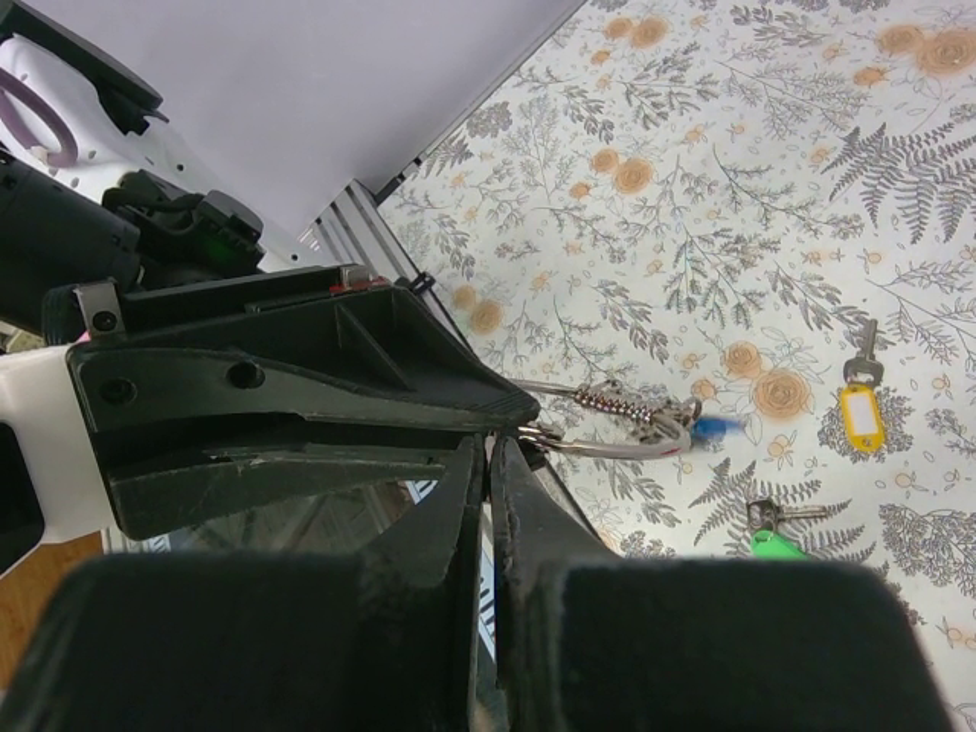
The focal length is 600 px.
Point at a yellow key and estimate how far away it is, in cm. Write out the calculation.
Pixel: (859, 404)
Edges: (854, 382), (869, 451)
Size in the image = √((869 - 854)² + (451 - 382)²) = 71 px
True size ≈ 5.0 cm
Distance = focal length · true size / size in the image = 600 · 5.0 / 71 = 42.3 cm
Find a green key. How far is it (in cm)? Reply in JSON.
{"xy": [770, 545], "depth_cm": 42.2}
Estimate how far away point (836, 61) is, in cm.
52.0
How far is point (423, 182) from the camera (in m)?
0.73
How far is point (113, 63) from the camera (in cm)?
44.4
